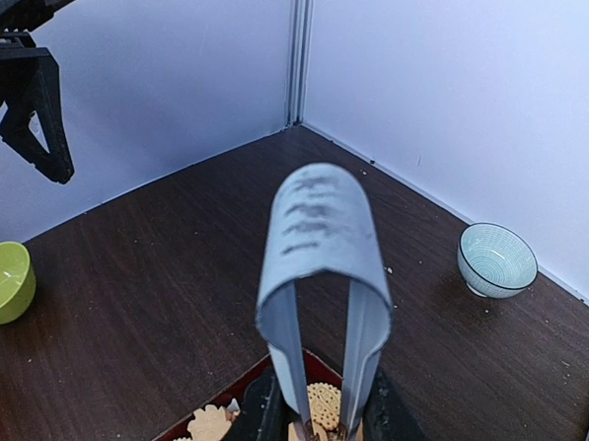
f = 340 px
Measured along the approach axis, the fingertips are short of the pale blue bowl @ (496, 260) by 10.9 inches.
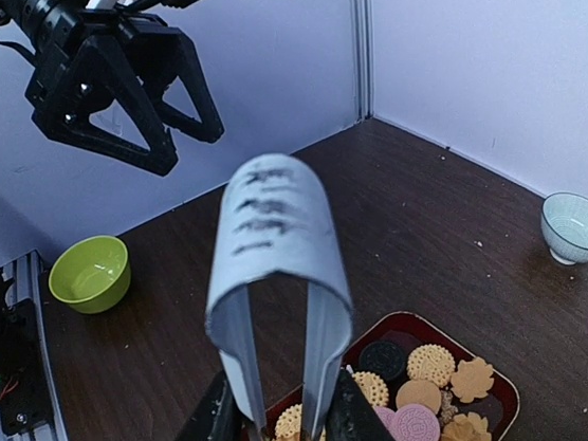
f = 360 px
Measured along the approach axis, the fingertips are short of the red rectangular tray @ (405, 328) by 7.4 inches.
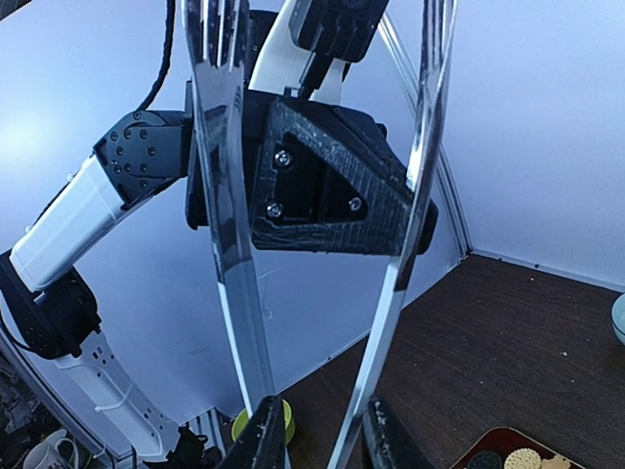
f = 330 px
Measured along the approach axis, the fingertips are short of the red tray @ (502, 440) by 4.9 inches.
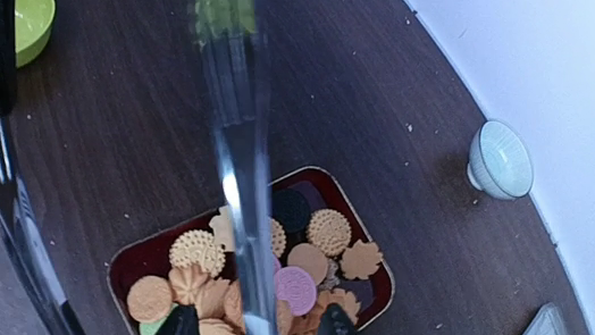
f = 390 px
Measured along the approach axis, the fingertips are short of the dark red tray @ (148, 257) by 6.9 inches.
